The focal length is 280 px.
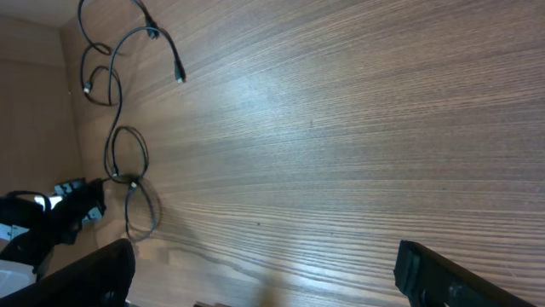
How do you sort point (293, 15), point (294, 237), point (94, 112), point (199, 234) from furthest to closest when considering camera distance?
point (94, 112) > point (199, 234) > point (294, 237) > point (293, 15)

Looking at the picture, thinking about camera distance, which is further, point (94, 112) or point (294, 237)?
point (94, 112)

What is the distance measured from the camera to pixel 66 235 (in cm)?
51.3

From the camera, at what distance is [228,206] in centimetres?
52.1

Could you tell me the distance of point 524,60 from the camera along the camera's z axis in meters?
0.283

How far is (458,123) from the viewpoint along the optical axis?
31.8cm

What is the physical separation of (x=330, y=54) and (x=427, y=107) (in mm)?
145

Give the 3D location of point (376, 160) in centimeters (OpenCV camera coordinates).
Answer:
(14.4, 1.0, 37.1)

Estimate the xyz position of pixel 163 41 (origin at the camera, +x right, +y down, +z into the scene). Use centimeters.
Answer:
(-21.7, -22.7, 56.0)

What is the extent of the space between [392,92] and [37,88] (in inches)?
34.15

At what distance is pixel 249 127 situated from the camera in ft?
1.551

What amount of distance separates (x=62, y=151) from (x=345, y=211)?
0.783 meters

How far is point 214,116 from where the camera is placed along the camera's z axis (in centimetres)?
51.3

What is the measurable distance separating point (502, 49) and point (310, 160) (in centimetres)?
25.8

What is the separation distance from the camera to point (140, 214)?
0.675 m

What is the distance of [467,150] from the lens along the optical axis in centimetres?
31.7

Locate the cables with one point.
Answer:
[120,95]

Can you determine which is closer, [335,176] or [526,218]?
[526,218]
